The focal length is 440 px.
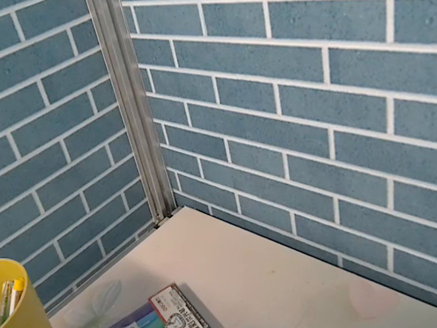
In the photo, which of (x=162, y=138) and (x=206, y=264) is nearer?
(x=206, y=264)

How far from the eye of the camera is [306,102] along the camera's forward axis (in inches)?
19.27

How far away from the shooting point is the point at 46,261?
62.5 cm

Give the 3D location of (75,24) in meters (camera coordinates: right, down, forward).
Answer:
(-0.194, -0.175, 0.587)

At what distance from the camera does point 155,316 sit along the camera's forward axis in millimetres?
524

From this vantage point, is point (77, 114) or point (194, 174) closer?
point (77, 114)

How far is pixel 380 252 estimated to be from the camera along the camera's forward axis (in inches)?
20.87

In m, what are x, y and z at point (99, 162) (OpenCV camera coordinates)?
(-0.183, 0.000, 0.663)

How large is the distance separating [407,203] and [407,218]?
1.9 cm

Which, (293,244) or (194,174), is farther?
(194,174)

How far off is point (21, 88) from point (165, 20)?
20.1 cm

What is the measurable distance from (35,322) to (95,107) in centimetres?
32.9

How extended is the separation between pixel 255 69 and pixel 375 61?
0.137m

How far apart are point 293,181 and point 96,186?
11.70 inches

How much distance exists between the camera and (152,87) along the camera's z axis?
0.654 metres

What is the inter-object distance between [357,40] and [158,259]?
0.380 meters

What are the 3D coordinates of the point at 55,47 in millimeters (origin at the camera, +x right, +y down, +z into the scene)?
(-217, -143, 571)

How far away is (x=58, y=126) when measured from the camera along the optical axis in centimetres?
59.8

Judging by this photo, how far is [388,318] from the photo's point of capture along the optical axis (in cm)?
49.1

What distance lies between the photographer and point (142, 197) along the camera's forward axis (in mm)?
741

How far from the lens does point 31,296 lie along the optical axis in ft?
1.266
